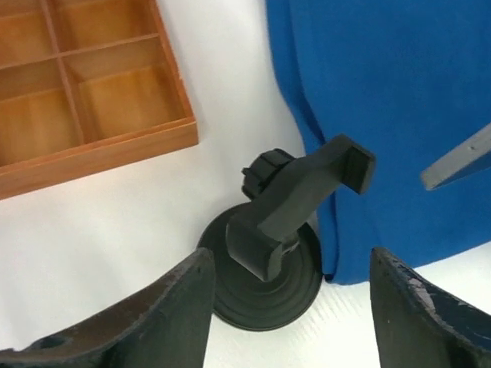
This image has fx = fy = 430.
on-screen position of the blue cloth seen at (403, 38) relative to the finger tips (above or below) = above
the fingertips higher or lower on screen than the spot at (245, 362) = higher
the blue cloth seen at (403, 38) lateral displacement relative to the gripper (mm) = 110 to the right
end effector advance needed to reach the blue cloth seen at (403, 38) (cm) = 31.8
